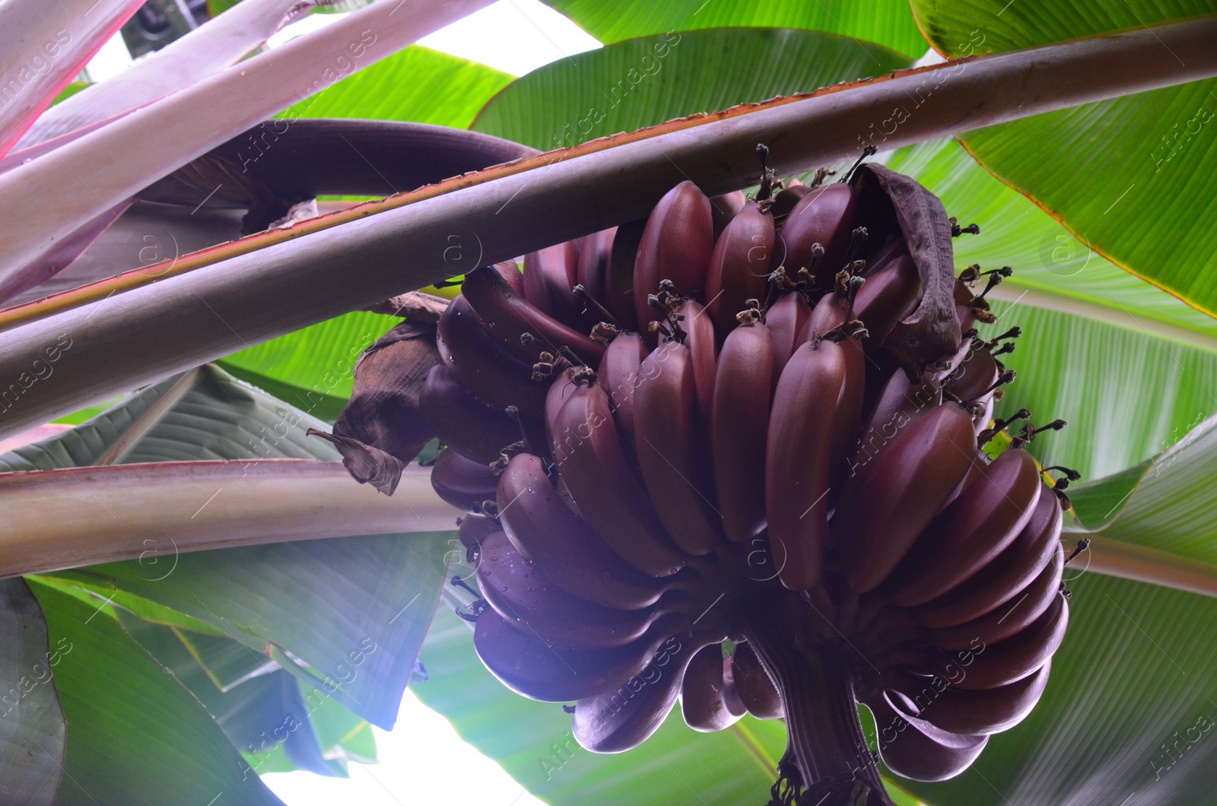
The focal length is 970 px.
From one end to the other, the red banana at pixel <803, 461> is roughly 14 cm.
Width-wise, the red banana at pixel <803, 461> comes in at 3 cm.
The range from the camera to the red banana at pixel <803, 461> is 53 cm.
